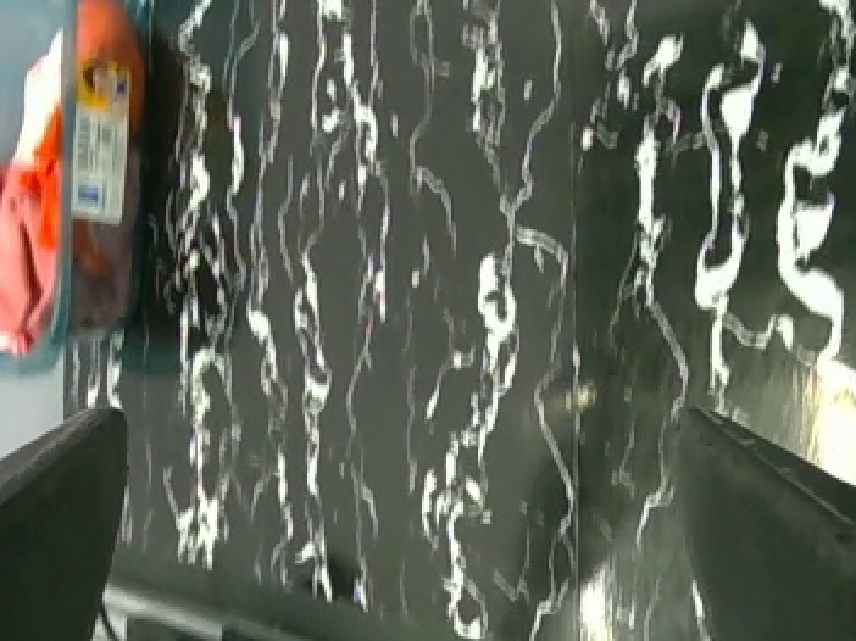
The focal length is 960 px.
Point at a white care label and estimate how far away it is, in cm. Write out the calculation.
Pixel: (98, 164)
Edge pixels: (97, 220), (104, 64)
Apparent span = √((104 - 97)² + (220 - 64)²) = 156 px
True span ≈ 12.5 cm
Depth = focal length × true span / apparent span = 960 × 12.5 / 156 = 76.9 cm
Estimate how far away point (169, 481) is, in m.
0.75
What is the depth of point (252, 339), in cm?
67.7
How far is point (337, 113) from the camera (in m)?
0.62
